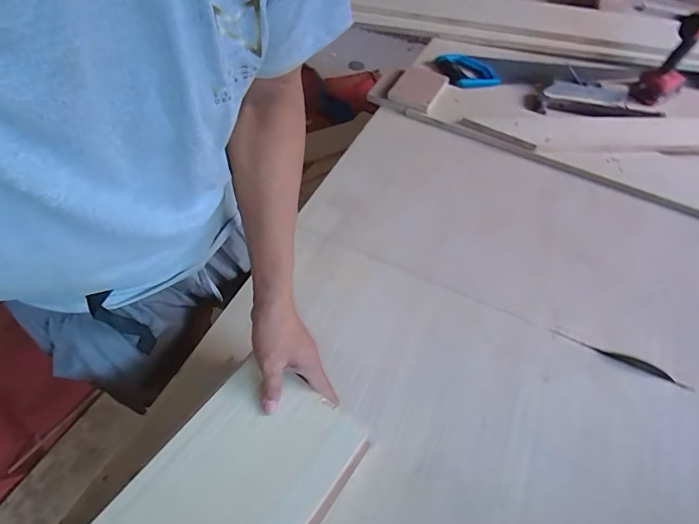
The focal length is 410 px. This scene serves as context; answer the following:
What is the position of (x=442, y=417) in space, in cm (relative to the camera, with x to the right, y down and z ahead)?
(13.8, 22.7, 59.2)

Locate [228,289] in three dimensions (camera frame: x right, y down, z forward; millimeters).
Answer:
(-205, 47, 706)

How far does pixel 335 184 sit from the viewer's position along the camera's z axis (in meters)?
0.851

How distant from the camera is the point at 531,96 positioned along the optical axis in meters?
1.017

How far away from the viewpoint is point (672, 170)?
2.800ft

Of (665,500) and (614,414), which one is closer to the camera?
(665,500)

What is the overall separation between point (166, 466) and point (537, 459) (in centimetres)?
47.6

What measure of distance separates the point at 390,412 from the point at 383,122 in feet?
2.100

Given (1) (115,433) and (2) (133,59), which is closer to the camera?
(2) (133,59)

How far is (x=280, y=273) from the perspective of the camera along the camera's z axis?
47.8 cm

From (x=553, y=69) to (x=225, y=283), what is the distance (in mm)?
994

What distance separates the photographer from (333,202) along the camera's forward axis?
0.831m

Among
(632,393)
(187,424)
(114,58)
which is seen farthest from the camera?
(632,393)

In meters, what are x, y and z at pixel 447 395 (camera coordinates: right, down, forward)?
(0.150, 0.202, 0.614)

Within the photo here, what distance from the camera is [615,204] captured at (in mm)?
839

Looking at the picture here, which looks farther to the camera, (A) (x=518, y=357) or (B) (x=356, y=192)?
(B) (x=356, y=192)

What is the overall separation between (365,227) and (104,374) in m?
0.500

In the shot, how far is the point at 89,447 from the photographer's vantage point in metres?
1.184

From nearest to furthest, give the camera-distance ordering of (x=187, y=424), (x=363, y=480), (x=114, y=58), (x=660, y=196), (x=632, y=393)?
1. (x=114, y=58)
2. (x=187, y=424)
3. (x=363, y=480)
4. (x=632, y=393)
5. (x=660, y=196)

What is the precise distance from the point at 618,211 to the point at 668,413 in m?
0.419

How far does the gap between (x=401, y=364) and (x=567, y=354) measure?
0.272 m

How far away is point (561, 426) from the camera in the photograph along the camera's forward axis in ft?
1.899

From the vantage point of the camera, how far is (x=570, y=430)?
22.67 inches
